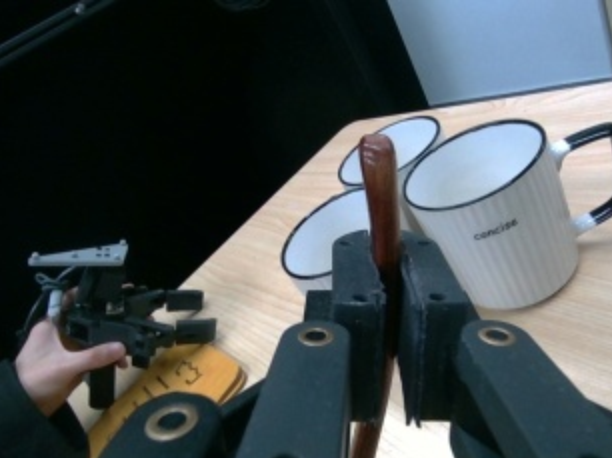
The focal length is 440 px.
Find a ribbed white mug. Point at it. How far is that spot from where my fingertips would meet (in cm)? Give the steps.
Where the fingertips would meet: at (378, 265), depth ~ 11.2 cm
Ribbed white mug: at (485, 199), depth ~ 22.7 cm
Forward = object depth - fingertip depth = 22.7 - 11.2 = 11.5 cm
Right of the fingertips ~ 6.5 cm
Down from the fingertips ~ -2.8 cm
Distance = sqrt(forward**2 + right**2 + down**2) = sqrt(11.5**2 + 6.5**2 + (-2.8)**2) = 13.5 cm
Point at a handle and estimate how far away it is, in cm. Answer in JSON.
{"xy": [607, 131], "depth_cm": 24.2}
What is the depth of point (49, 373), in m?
0.38
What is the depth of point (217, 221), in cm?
144.4
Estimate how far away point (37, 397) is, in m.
0.38
